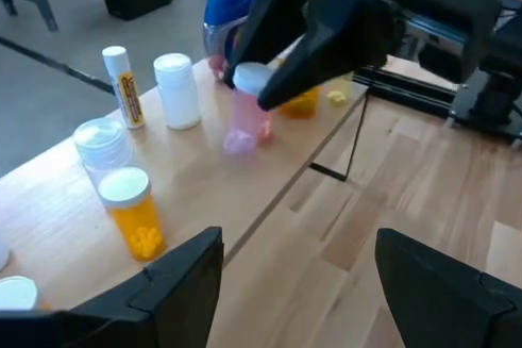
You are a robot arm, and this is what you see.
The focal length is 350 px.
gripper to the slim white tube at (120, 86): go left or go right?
left
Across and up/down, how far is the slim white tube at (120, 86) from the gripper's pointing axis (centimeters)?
14 cm to the left and 3 cm up
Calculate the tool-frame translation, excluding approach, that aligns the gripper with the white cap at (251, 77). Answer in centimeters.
2 cm to the left and 5 cm up
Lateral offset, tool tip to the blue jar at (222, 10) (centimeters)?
6 cm to the left
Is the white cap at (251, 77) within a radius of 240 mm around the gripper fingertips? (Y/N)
Y
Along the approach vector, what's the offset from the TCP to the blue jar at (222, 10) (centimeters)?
approx. 27 cm
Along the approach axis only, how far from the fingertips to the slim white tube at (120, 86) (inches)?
approx. 8 in
